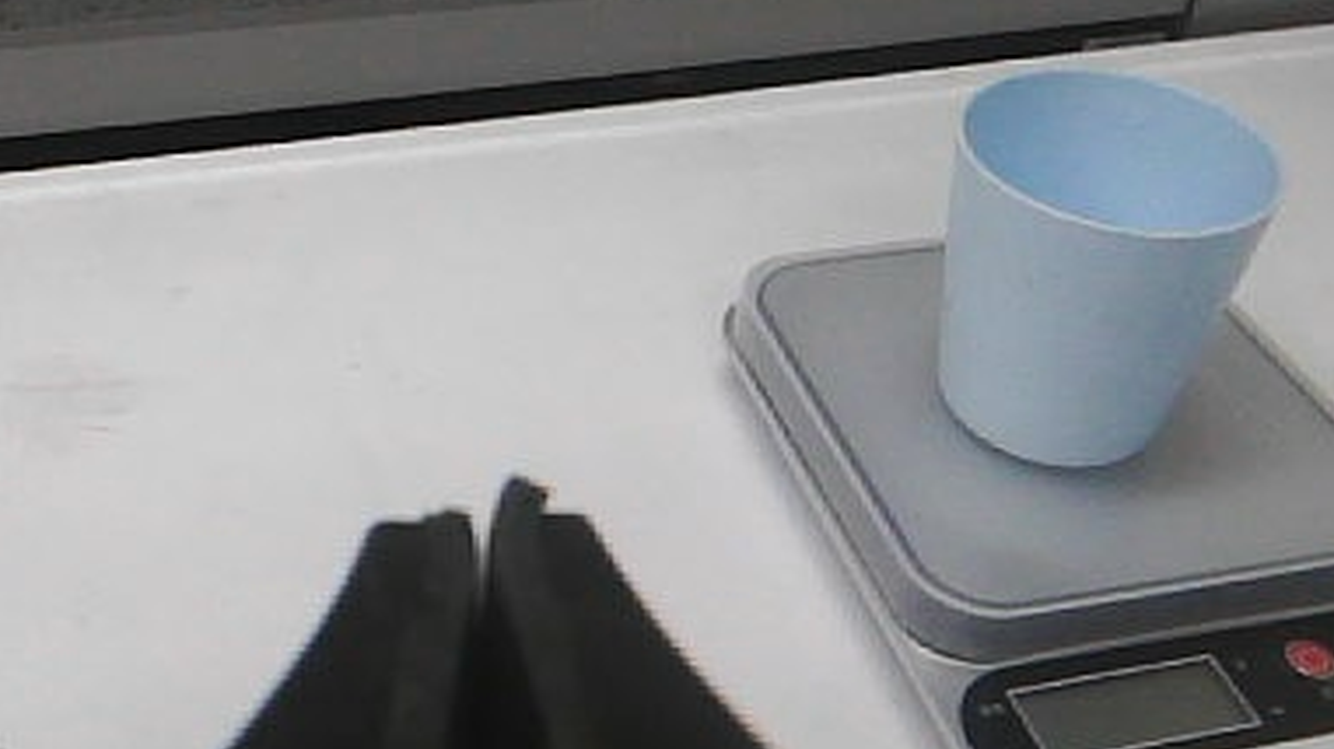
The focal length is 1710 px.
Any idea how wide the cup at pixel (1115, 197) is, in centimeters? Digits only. 6.7
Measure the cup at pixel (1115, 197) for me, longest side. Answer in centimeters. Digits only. 10.1
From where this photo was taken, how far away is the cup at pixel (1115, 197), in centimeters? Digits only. 45.3
